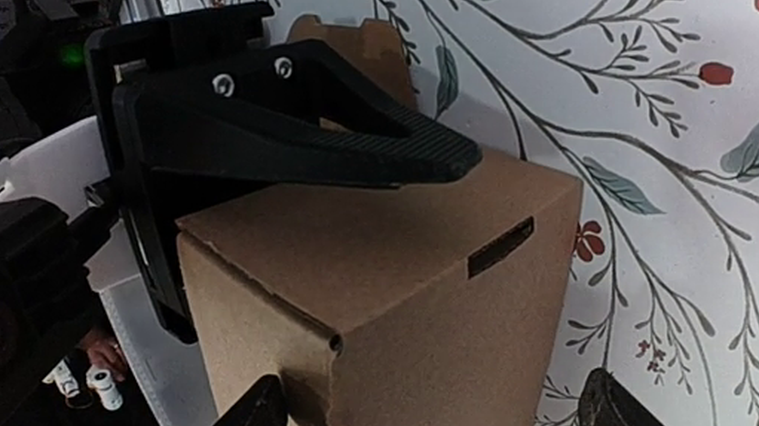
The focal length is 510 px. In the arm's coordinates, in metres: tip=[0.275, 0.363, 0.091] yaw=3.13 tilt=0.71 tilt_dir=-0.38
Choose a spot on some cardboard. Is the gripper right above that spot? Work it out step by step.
Cardboard: at (400, 309)
Going straight down, the gripper lands at: (589, 260)
Offset right in the picture ~ -0.005 m
Offset up in the picture ~ 0.021 m (measured parallel to the ground, though from here the point appears below the landing spot)
Picture right, in the arm's axes = (cos(yaw), sin(yaw)) = (cos(3.13), sin(3.13)) = (-1.000, 0.012)
Picture up, in the arm's axes = (-sin(yaw), cos(yaw)) = (-0.012, -1.000)
Move = offset right * picture right + offset up * picture up = -0.005 * (-1.000, 0.012) + 0.021 * (-0.012, -1.000) = (0.005, -0.021) m
New position = tip + move = (0.275, 0.363) + (0.005, -0.021) = (0.280, 0.342) m
Distance to move = sqrt(0.005**2 + (-0.021)**2) = 0.022 m
Lined up (within 0.02 m)? 0.022 >= 0.02, so no
